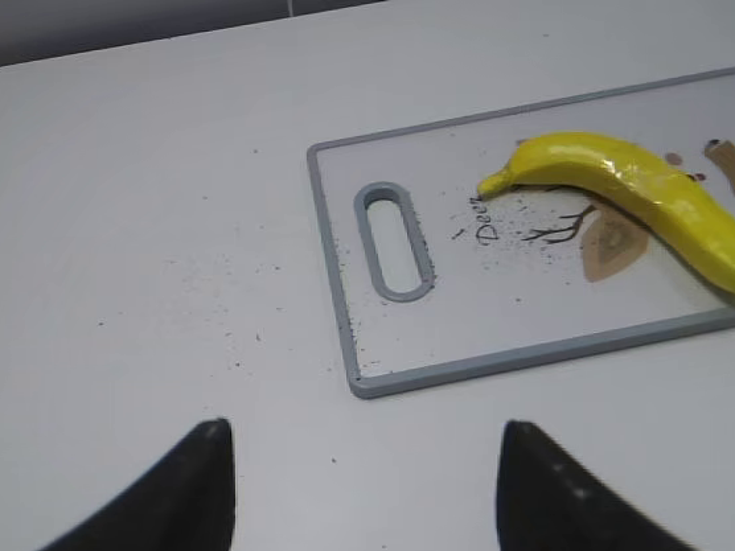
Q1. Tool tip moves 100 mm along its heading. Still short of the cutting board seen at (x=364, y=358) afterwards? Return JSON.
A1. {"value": true}

